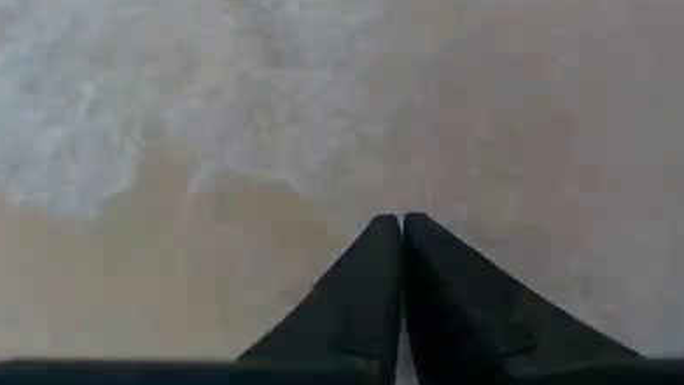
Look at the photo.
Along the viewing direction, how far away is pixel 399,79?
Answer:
12.7 centimeters
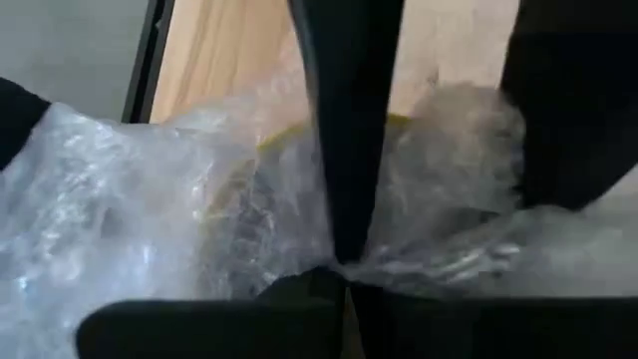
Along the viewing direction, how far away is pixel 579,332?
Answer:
3.5 centimeters
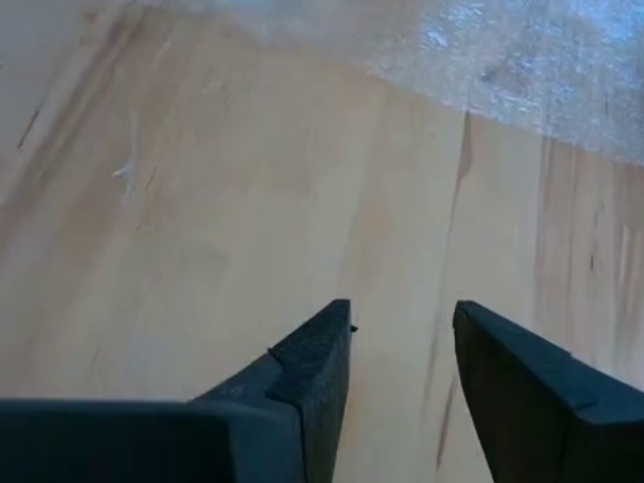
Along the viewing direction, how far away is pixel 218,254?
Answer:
17.6 centimeters
